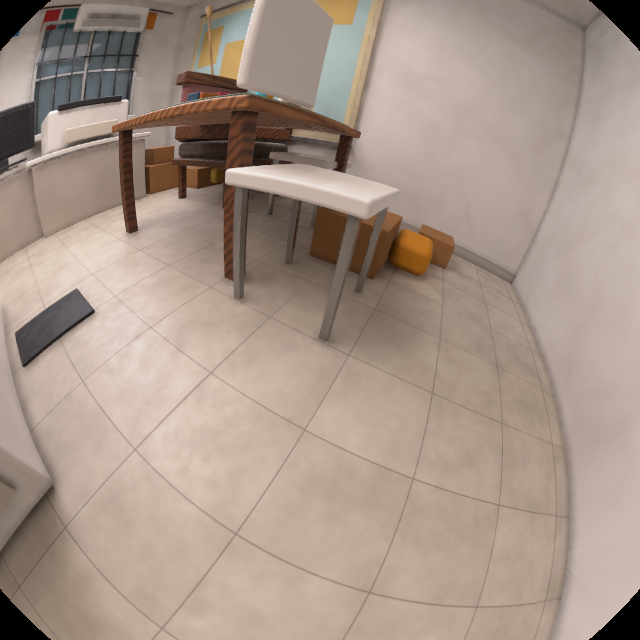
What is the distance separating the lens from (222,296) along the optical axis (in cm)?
90.3

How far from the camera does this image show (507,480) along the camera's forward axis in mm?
491

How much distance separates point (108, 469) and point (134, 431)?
12.4 cm

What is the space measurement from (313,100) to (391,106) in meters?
1.250

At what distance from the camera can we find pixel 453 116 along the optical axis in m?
1.269

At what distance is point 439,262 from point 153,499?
71.58 inches

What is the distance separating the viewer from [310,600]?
0.262m

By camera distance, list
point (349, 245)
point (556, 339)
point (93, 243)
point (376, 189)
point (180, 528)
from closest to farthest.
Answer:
point (180, 528) → point (349, 245) → point (376, 189) → point (556, 339) → point (93, 243)

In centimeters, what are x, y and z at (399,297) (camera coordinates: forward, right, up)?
(112.8, 36.9, 10.4)

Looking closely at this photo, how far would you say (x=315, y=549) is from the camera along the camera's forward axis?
0.355 m

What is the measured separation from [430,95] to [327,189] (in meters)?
1.783

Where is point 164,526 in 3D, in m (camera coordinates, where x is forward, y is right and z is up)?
(0.317, -0.314, -0.417)

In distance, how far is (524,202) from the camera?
1357mm

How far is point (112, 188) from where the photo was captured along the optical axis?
1.474m

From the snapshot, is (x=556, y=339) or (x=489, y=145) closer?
(x=556, y=339)

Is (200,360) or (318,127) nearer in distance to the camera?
(200,360)

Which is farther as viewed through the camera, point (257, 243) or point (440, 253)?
point (440, 253)

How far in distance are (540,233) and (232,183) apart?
2.140 meters

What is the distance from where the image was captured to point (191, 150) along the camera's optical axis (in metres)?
1.503

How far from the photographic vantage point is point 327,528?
394mm

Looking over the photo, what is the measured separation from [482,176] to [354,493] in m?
2.126

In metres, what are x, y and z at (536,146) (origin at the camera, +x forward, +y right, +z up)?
(1.062, 1.632, 1.308)

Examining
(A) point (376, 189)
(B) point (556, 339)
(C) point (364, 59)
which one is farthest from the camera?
(C) point (364, 59)
